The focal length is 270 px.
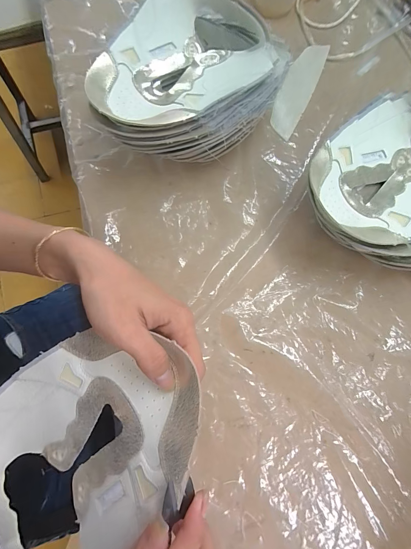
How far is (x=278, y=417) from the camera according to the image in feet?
0.946

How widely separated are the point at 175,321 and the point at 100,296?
54 millimetres

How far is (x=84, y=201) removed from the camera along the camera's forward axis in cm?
33.5

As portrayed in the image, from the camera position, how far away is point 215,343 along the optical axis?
0.998 feet

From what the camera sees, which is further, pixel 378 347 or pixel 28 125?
pixel 28 125

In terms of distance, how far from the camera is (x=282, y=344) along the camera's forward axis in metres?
0.301

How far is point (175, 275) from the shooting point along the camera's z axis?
322mm

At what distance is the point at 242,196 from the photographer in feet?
1.145

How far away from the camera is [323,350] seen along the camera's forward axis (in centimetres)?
30.6

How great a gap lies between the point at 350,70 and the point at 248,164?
0.227 metres

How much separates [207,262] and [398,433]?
27.3cm

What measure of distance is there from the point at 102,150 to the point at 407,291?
1.378 feet

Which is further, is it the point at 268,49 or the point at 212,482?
the point at 268,49

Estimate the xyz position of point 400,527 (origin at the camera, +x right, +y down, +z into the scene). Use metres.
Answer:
(0.193, 0.249, 0.268)

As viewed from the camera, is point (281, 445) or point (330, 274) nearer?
point (281, 445)

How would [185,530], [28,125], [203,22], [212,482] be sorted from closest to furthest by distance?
[185,530] → [212,482] → [203,22] → [28,125]

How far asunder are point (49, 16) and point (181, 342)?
0.532 metres

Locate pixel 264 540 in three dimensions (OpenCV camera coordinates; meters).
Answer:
(0.057, 0.255, 0.260)

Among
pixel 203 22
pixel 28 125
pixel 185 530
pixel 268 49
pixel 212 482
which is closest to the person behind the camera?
pixel 185 530

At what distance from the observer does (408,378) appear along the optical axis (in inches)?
11.93

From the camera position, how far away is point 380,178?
0.314 m

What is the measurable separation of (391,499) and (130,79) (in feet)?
1.713

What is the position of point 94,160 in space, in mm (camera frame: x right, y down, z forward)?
(-143, -147, 350)
